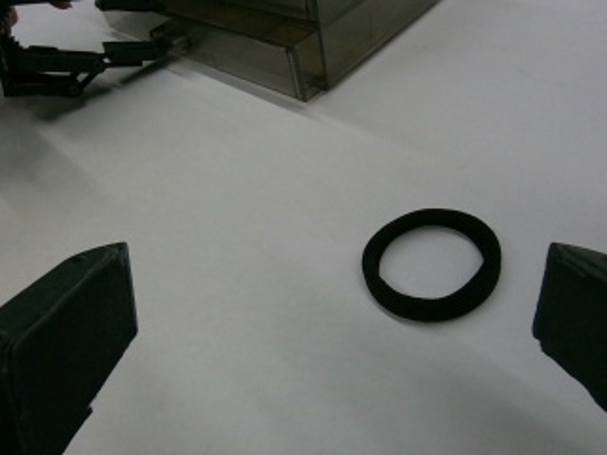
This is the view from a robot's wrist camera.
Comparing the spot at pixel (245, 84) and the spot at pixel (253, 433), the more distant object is the spot at pixel (245, 84).
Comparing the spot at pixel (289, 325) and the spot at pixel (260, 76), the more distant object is the spot at pixel (260, 76).
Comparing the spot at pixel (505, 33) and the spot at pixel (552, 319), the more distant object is the spot at pixel (505, 33).
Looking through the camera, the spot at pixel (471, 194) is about 16.8 cm away.
